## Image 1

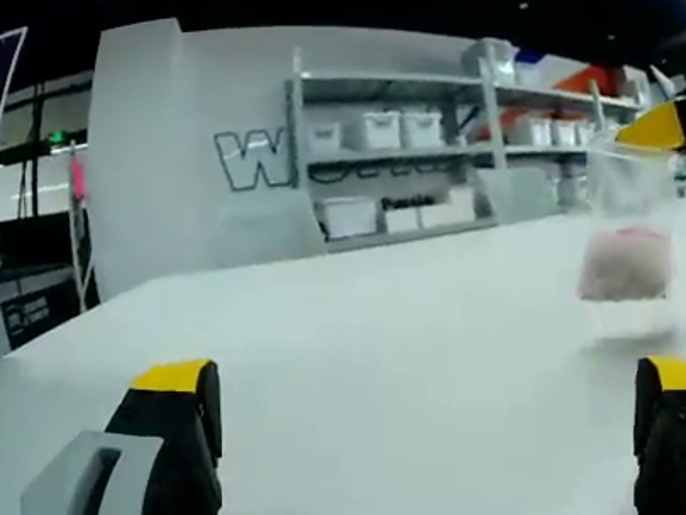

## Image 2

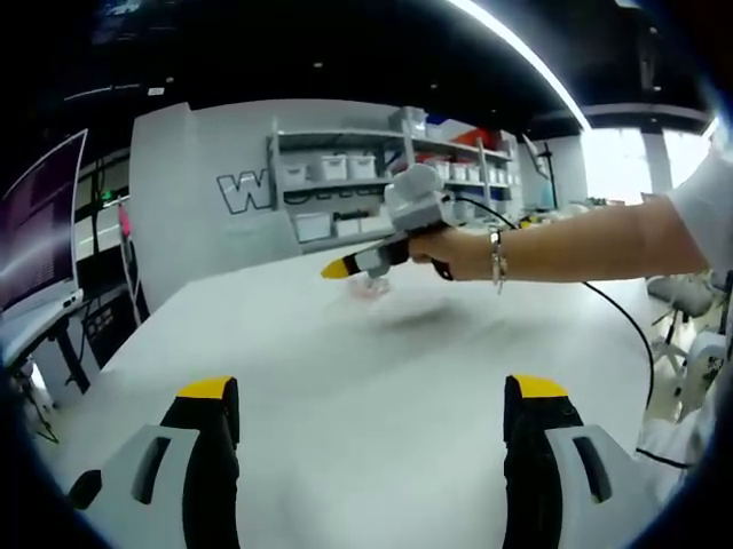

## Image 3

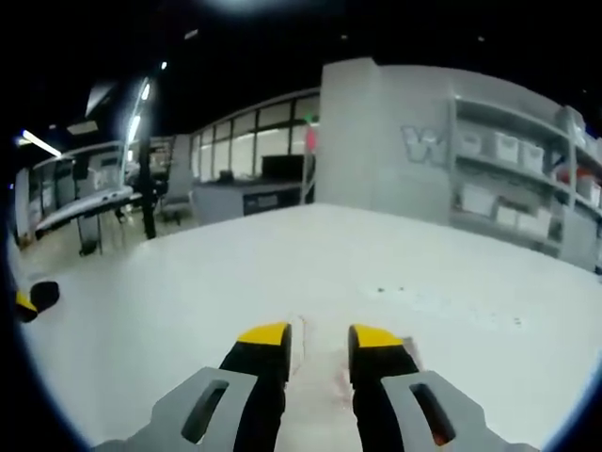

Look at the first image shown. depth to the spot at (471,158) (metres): 3.36
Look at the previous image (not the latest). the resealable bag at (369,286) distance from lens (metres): 0.44
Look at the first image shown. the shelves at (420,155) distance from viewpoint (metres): 2.66
